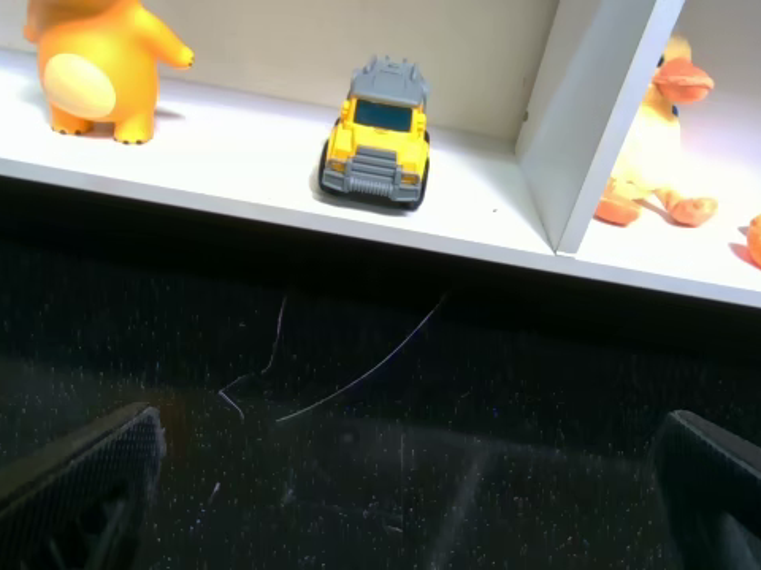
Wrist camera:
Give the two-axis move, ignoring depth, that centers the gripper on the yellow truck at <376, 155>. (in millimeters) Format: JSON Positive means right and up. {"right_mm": -14, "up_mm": 12}
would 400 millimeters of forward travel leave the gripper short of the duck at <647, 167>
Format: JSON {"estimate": false}
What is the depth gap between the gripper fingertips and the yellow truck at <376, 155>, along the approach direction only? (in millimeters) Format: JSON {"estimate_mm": 214}
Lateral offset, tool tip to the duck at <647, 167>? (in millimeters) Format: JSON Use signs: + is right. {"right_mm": 162}
